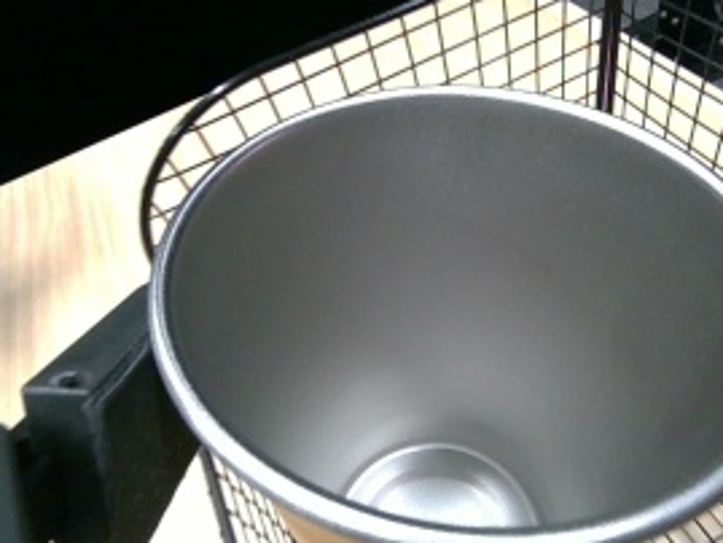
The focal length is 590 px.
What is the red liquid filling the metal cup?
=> There's no liquid; the cup is empty.
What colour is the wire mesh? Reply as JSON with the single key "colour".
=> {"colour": "black"}
Which one is closer up, the surface at column 651, row 447 or the surface at column 493, row 447?
=> the surface at column 651, row 447
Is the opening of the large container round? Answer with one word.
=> Yes
